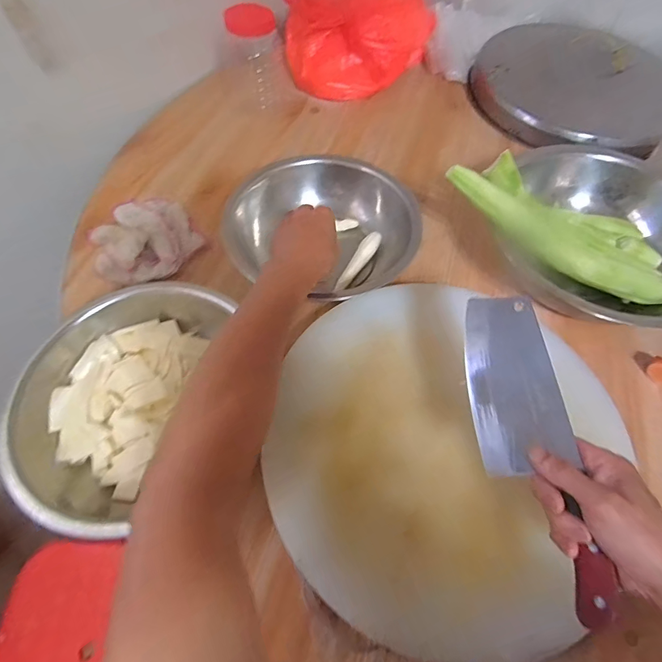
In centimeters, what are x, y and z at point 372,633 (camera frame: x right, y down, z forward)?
(3.8, 27.9, 35.6)

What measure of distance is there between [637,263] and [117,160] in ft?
2.838

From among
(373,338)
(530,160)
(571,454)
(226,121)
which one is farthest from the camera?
(226,121)

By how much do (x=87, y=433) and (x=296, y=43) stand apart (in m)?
0.824

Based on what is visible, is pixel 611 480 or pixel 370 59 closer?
pixel 611 480

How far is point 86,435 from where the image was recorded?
44.5 cm

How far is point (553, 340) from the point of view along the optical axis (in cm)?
50.8

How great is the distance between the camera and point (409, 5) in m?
0.801

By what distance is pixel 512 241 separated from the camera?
0.530 metres

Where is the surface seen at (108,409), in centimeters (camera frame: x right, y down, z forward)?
(-26.5, 9.4, 46.1)

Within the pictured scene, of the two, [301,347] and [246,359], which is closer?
[246,359]

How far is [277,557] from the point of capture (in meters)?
0.406

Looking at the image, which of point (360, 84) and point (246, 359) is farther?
point (360, 84)

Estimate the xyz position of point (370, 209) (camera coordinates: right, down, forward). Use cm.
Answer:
(6.0, -18.6, 59.1)

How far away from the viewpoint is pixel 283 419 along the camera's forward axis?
434 millimetres

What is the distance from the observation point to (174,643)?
0.200 m

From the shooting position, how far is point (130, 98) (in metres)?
0.688

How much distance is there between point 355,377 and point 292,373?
76 millimetres

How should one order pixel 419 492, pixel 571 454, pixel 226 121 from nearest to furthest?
pixel 571 454 < pixel 419 492 < pixel 226 121

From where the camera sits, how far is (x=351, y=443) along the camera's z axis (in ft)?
1.455

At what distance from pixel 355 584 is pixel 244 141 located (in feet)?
2.443

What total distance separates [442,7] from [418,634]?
46.60 inches

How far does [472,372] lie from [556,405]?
3.12 inches
